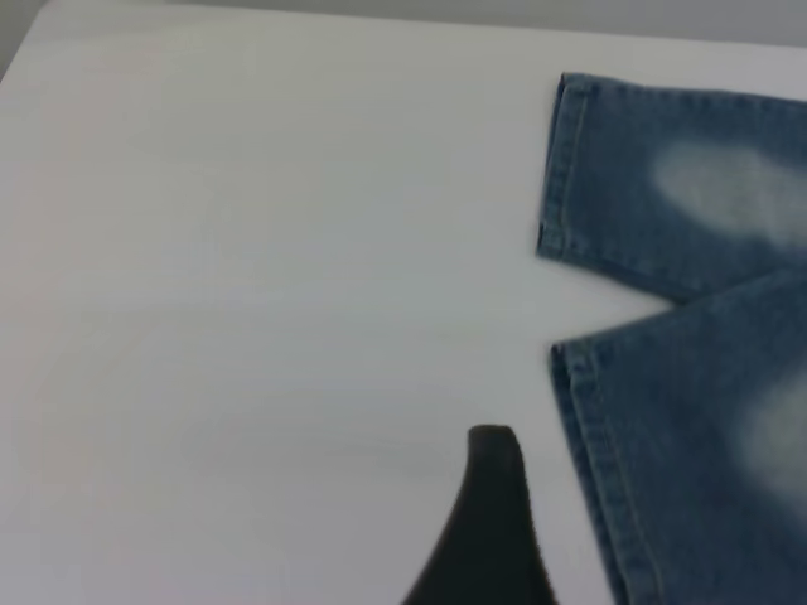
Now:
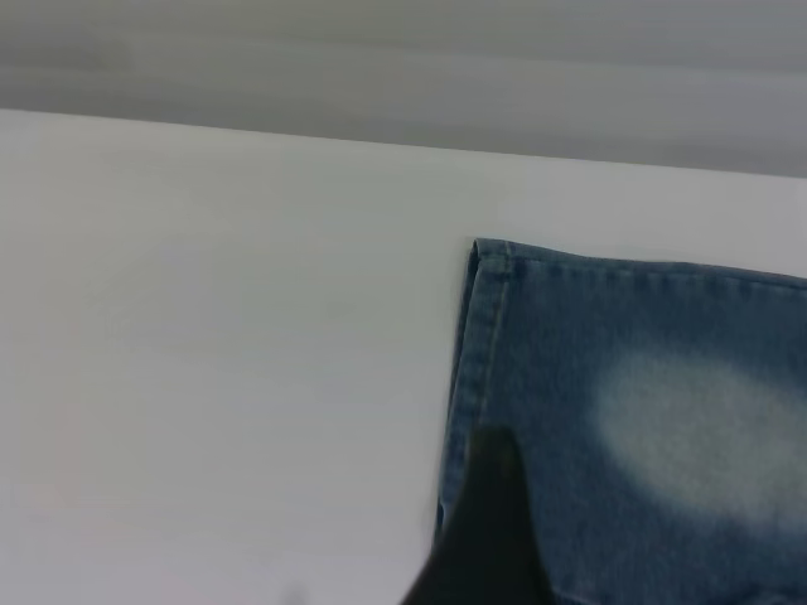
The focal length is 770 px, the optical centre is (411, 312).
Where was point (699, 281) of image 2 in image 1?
[732, 100]
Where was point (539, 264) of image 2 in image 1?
[609, 85]
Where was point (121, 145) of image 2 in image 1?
[309, 22]
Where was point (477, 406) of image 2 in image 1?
[566, 170]
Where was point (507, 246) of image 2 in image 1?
[586, 76]
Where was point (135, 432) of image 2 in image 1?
[334, 175]
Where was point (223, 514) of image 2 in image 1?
[394, 220]
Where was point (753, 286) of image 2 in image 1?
[775, 105]
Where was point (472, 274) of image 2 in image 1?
[560, 93]
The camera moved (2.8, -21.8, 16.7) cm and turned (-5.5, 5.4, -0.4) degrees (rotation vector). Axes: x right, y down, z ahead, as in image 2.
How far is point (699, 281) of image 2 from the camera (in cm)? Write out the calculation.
In image 1: (732, 100)
Lens distortion: small
Corrected for the turn = (732, 100) rotated by (5.5, -5.4, 0.4) degrees = (660, 29)
Disparity in y = 29 - 281 = -252 px
Pixels from centre = 29 - 312 = -283 px
Depth = (focal length · move down - pixels from centre · move ahead) / disparity = (770 · (-21.8) - (-283) · 16.7) / (-252) = (-16786 - (-4726.1)) / (-252) = -12059.9 / (-252) = 47.9 cm
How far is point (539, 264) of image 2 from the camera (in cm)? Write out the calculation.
In image 1: (609, 85)
Lens distortion: small
Corrected for the turn = (609, 85) rotated by (5.5, -5.4, 0.4) degrees = (540, 9)
Disparity in y = 9 - 264 = -255 px
Pixels from centre = 9 - 312 = -303 px
Depth = (focal length · move down - pixels from centre · move ahead) / disparity = (770 · (-21.8) - (-303) · 16.7) / (-255) = (-16786 - (-5060.1)) / (-255) = -11725.9 / (-255) = 46.0 cm
